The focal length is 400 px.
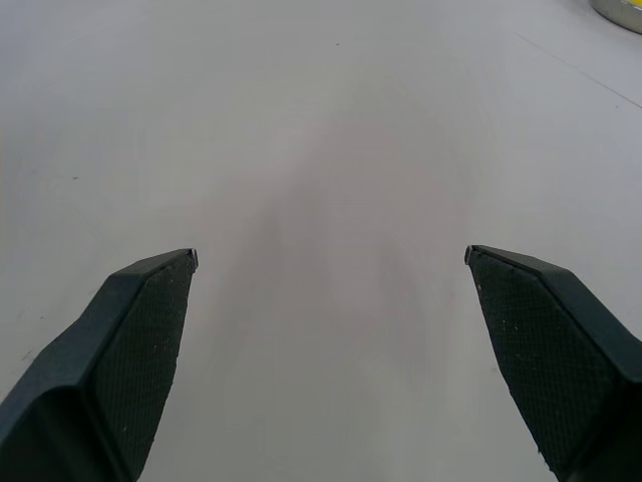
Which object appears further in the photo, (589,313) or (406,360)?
(406,360)

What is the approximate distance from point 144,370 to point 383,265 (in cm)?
12.1

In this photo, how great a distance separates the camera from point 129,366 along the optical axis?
2.57 inches

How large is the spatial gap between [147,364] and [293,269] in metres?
0.099

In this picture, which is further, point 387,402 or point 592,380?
point 387,402

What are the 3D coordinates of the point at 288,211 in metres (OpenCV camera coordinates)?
(-0.013, -0.013, 0.190)

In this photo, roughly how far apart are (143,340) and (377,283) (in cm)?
11.2

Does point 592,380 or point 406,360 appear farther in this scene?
point 406,360

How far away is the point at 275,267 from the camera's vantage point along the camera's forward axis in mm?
167

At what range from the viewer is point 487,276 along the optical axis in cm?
9.4

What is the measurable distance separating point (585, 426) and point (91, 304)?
0.271ft

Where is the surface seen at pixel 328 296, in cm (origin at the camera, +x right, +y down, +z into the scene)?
(0.5, 2.4, 16.1)

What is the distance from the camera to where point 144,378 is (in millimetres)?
70

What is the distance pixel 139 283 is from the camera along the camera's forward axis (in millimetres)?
72

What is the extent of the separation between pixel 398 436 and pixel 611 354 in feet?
0.260

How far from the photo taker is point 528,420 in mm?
75

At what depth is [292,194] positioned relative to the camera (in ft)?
0.646

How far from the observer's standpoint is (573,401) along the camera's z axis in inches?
2.49

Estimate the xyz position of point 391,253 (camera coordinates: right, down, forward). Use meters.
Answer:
(0.034, 0.007, 0.179)

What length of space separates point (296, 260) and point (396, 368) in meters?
0.061

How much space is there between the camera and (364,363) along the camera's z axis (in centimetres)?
14.2
